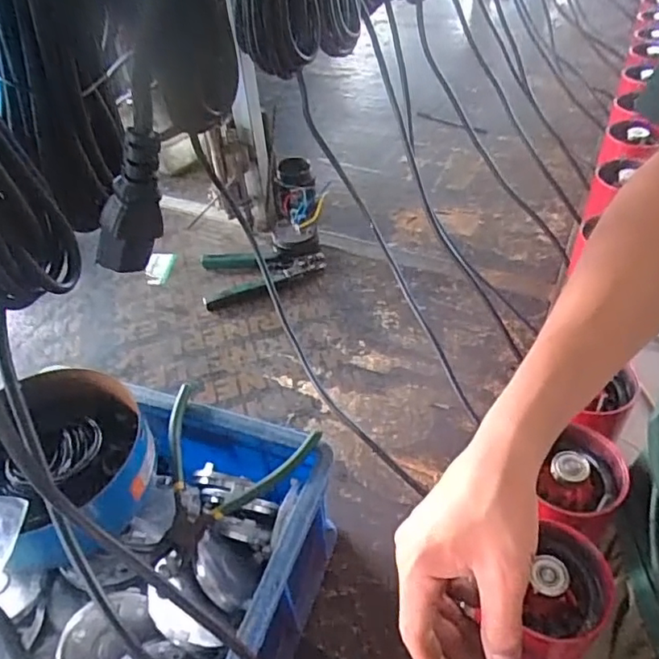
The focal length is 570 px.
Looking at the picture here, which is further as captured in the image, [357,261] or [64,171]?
[357,261]

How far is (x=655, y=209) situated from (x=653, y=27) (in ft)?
2.951

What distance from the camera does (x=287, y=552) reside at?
15.86 inches

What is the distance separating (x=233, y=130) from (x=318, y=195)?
18.3 cm

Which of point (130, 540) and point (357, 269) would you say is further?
point (357, 269)

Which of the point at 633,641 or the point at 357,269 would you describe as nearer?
the point at 633,641

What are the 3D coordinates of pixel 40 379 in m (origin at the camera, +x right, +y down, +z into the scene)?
(-0.240, 0.042, 0.473)

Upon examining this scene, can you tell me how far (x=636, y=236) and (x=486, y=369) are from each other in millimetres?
358

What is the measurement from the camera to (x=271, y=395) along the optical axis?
69.2cm

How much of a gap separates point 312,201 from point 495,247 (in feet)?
0.980

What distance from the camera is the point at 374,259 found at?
86.8cm

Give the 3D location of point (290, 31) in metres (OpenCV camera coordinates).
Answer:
(-0.032, -0.248, 0.472)

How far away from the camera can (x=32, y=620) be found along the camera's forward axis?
1.345 ft

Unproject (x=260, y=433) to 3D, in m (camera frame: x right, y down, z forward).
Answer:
(-0.058, 0.088, 0.478)

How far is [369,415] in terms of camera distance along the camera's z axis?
2.173 ft

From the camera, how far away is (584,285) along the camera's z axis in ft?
1.196

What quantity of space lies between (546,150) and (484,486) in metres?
0.968

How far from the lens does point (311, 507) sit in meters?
0.427

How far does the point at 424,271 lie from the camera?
838 millimetres

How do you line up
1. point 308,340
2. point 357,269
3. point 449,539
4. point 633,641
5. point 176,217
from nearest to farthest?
point 449,539
point 633,641
point 308,340
point 357,269
point 176,217

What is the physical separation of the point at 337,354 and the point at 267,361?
0.091 m

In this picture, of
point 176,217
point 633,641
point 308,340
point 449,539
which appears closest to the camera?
point 449,539

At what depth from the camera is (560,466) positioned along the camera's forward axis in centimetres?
41.6
